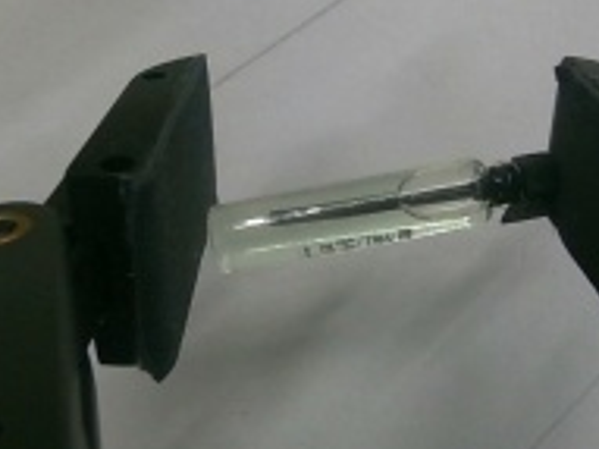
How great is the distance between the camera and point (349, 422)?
0.125 meters

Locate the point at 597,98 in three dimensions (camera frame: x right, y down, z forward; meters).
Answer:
(0.041, -0.017, 0.091)

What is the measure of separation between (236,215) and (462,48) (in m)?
0.079

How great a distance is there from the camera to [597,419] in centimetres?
12.6

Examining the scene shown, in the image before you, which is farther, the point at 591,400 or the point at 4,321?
the point at 591,400

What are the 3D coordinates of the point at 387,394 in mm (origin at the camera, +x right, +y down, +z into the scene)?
(16, 31, 126)

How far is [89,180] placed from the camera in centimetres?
8.0

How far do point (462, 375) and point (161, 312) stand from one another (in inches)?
2.54

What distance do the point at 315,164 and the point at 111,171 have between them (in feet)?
0.196

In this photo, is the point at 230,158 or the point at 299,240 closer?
the point at 299,240

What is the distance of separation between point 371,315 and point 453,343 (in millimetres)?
16

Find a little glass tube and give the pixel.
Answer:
[349, 218]

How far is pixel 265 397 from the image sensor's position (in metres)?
0.125

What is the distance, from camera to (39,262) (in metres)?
0.073

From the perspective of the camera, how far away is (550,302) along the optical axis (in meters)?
0.132

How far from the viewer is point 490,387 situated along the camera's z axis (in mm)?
127

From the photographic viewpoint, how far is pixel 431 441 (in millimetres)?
124

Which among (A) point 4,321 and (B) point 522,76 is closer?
(A) point 4,321
